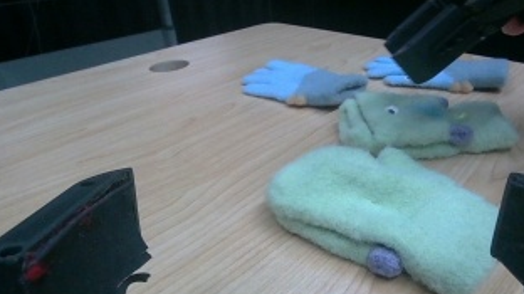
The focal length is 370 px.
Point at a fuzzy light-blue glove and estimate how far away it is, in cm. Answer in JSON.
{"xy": [296, 83], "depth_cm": 35.0}
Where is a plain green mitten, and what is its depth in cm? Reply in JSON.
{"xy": [360, 202], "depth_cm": 18.0}
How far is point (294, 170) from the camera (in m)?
0.194
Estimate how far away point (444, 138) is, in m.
0.238
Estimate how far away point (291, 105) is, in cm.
33.1
